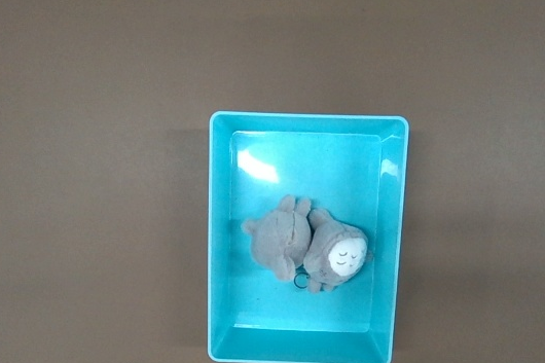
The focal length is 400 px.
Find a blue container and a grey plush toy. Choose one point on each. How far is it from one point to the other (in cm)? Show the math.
Blue container: at (339, 161), depth ~ 58.6 cm
Grey plush toy: at (283, 233), depth ~ 53.0 cm
Offset across the image ~ 13.5 cm
Depth offset = 58.6 - 53.0 = 5.6 cm
Straight-line distance = sqrt(offset across the image**2 + depth offset**2) = sqrt(13.5**2 + 5.6**2) = 14.6 cm
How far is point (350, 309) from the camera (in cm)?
61.6
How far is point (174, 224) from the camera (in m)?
0.603
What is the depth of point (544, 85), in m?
0.562
